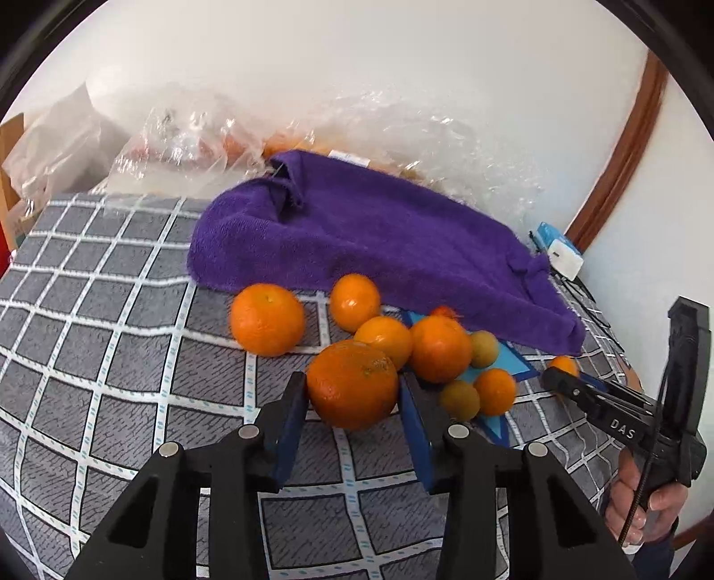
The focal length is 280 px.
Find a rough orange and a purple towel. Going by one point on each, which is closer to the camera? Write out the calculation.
Rough orange: pixel (266, 319), depth ≈ 12.6 cm
Purple towel: pixel (440, 242), depth ≈ 29.8 cm
Comparison: 12.6 < 29.8
Closer to the camera: rough orange
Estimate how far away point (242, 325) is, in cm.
12.4
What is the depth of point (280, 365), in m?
0.139
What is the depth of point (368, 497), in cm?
10.2
